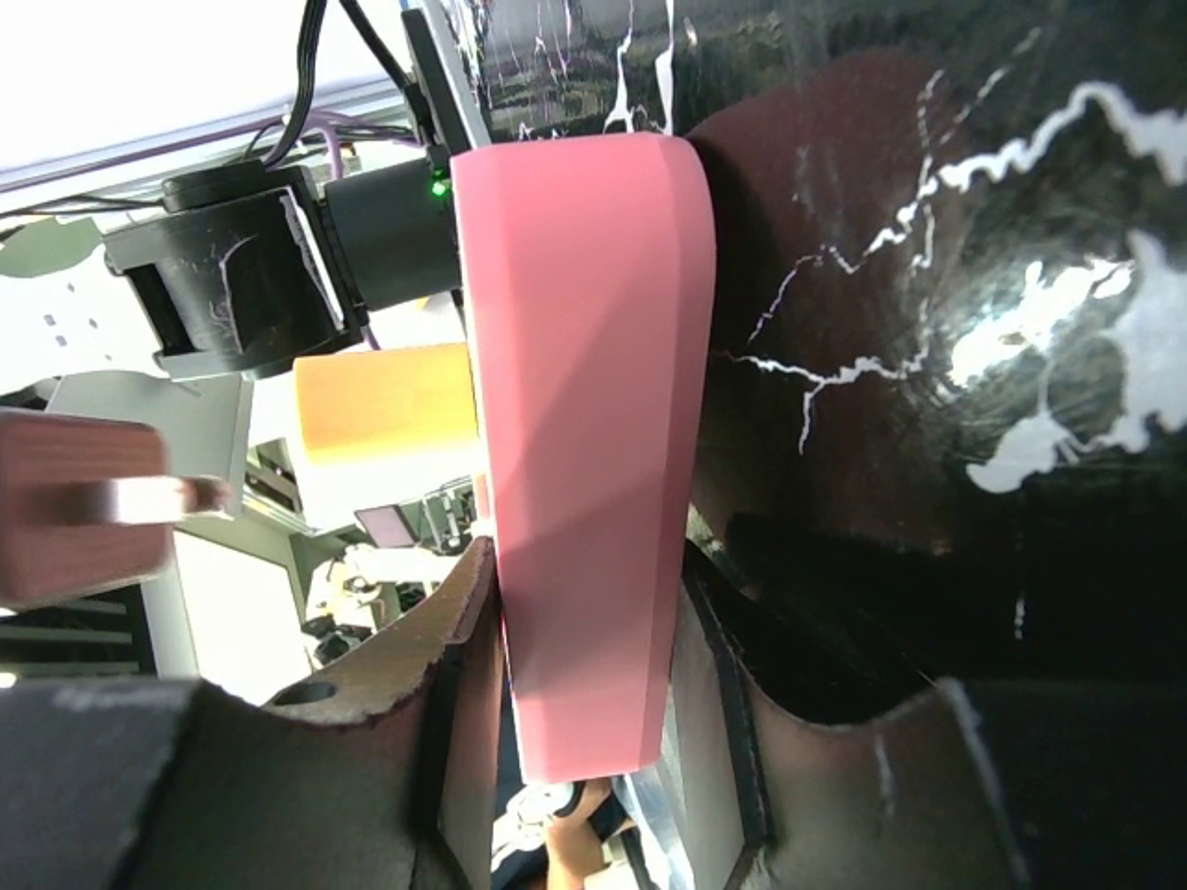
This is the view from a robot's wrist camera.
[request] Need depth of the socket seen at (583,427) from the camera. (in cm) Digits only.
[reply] 9.4
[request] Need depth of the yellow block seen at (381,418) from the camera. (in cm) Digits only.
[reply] 17.7
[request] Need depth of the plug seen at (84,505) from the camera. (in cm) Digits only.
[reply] 11.1
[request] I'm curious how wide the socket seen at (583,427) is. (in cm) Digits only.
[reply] 2.8
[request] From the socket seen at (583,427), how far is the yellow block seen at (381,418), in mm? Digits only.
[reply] 97
